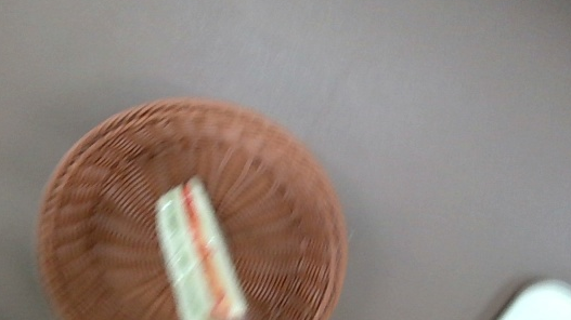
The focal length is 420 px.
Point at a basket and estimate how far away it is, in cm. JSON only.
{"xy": [94, 228], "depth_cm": 43.6}
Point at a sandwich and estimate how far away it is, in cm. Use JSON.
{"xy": [200, 267], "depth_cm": 35.0}
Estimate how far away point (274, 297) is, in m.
0.449
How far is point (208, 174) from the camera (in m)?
0.418
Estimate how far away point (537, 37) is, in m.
0.380
